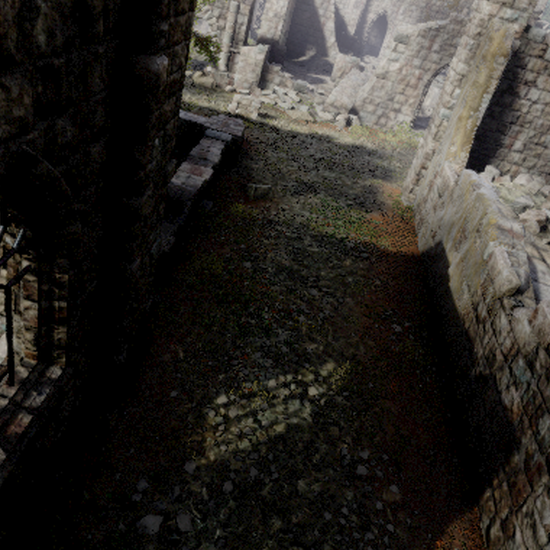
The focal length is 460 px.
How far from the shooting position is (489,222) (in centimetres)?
937

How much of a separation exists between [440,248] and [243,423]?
23.2ft

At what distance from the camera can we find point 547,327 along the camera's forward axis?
673 cm

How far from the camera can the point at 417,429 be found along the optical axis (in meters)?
8.51

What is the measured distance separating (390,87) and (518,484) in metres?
20.6

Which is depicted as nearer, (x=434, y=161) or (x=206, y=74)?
(x=434, y=161)

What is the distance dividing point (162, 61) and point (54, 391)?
154 inches

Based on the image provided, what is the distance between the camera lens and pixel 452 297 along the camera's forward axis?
33.9 ft

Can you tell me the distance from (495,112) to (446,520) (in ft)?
40.0

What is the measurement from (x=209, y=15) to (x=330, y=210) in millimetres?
14294

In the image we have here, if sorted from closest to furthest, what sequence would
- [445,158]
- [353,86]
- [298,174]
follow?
[445,158], [298,174], [353,86]

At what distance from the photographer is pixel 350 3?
3720 cm

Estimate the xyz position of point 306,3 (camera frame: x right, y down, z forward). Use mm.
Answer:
(2191, -18857, 29578)

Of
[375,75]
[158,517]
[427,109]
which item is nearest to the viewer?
[158,517]

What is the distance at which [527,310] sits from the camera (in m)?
7.78

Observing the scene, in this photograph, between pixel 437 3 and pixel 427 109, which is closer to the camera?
pixel 427 109

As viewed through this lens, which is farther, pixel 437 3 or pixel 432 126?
pixel 437 3

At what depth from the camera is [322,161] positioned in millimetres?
18089

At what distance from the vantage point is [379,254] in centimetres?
1315

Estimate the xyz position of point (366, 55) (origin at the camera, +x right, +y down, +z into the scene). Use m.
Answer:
(8.45, -20.17, 39.84)

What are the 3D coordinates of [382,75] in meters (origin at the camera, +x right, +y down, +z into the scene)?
(5.55, -10.28, 22.51)

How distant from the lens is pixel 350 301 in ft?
36.1

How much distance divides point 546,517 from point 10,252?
665 centimetres
